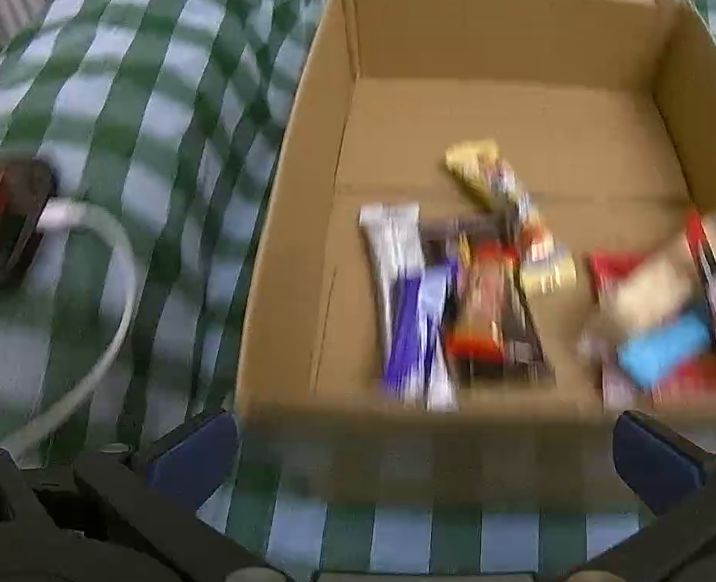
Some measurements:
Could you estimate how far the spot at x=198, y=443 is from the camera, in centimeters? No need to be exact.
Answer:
12 cm
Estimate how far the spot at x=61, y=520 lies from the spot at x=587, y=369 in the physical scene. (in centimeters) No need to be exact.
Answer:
29 cm
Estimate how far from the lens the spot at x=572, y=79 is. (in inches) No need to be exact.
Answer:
17 in
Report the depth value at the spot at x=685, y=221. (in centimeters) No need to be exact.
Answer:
36 cm
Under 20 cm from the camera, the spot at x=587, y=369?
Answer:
No
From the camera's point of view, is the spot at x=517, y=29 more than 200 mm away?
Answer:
Yes
